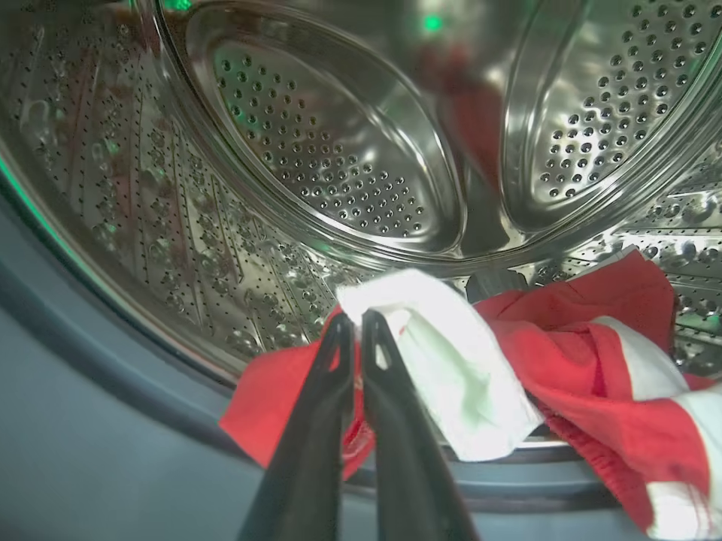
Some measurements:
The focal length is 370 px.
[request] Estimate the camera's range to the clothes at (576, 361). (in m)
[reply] 0.125
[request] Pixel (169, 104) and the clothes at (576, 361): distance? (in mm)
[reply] 387
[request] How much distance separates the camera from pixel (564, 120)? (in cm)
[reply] 34.0
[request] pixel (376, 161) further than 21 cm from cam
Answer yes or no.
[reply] yes
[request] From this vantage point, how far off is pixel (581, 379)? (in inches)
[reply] 4.9
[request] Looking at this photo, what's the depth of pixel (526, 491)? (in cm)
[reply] 15.0
